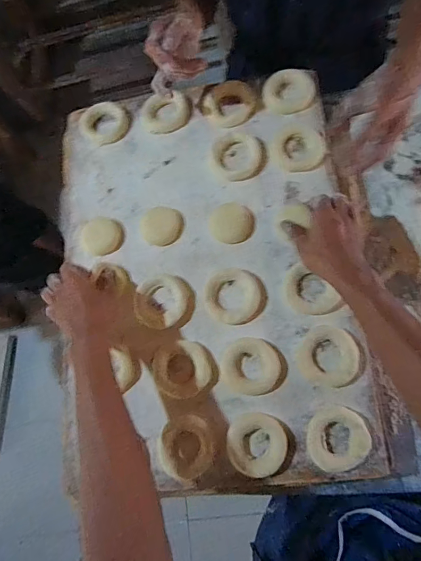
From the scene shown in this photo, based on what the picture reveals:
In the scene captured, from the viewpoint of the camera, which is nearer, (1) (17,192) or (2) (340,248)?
(2) (340,248)

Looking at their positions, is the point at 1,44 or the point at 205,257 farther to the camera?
the point at 1,44

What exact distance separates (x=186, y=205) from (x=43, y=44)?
143.8 centimetres

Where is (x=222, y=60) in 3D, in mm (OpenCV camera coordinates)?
(26, -471, 820)

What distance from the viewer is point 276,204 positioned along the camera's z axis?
0.56 m

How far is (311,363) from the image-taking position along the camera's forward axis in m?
0.51

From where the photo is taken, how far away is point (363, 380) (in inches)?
19.41

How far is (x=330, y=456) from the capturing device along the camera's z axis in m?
0.47

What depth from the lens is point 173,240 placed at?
570mm

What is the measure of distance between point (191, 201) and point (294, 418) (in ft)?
1.12

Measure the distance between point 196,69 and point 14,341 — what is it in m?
1.41

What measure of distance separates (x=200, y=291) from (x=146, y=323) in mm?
88

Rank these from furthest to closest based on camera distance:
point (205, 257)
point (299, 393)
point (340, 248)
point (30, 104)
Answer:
point (30, 104), point (205, 257), point (299, 393), point (340, 248)

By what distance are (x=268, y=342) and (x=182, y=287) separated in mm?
142

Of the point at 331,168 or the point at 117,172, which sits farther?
the point at 117,172

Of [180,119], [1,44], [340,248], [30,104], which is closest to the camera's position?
[340,248]

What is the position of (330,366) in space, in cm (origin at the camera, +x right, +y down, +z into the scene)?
(15.6, 11.3, 50.1)

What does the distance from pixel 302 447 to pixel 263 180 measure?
37.2cm

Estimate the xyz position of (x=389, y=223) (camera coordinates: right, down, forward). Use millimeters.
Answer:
(278, -88, 597)

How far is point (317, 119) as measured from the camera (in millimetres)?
593

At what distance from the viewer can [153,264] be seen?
1.826ft

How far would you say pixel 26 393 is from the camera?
1.58 m

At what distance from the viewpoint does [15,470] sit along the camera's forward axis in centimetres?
153.7
